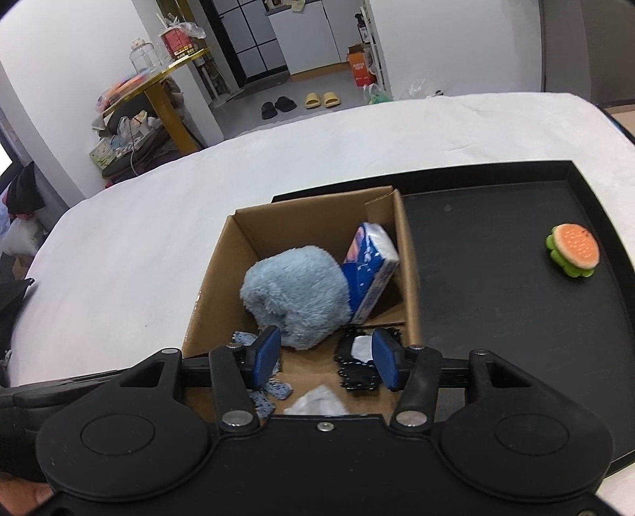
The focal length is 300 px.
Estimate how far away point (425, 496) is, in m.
0.035
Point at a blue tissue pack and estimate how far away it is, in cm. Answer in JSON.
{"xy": [369, 266], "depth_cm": 21.9}
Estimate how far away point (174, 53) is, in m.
0.777
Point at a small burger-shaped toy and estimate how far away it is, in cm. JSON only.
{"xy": [574, 248], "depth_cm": 20.8}
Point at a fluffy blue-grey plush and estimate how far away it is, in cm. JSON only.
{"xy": [296, 291], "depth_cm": 20.8}
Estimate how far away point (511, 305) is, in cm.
23.1
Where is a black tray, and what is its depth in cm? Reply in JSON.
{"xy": [495, 291], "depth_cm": 24.5}
